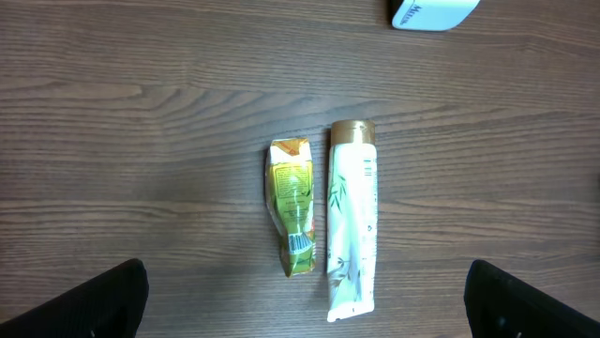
<question>Tell me how long the tube seen at 352,153 is, end to end. Report lengths in inches.</question>
<answer>7.8</answer>
<question>need width of the tube seen at 352,153
Report lengths in inches.</question>
<answer>2.0</answer>
<question>Find the depth of the tube seen at 352,153. Report lengths in inches.</question>
<answer>12.2</answer>
